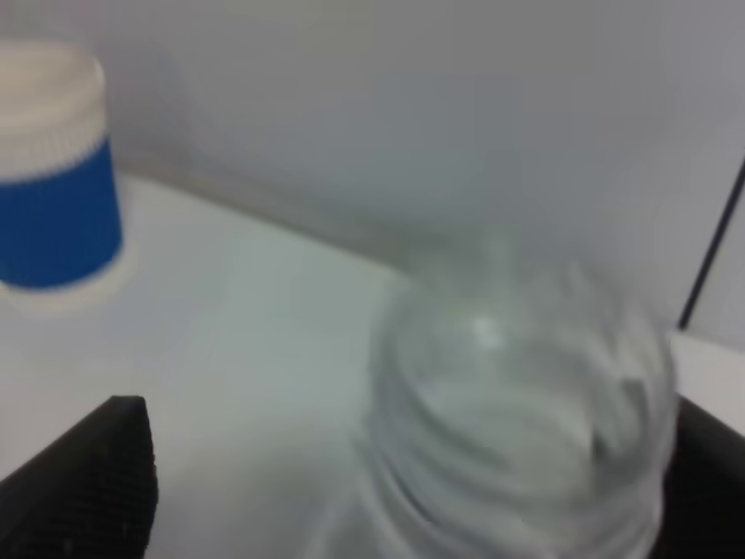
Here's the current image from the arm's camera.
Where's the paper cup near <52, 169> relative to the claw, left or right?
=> left
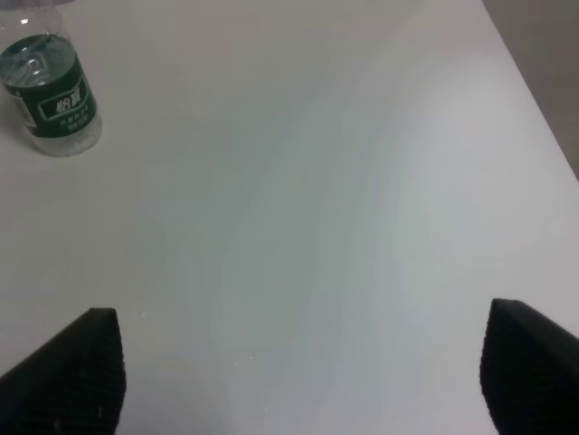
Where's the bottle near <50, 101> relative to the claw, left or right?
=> left
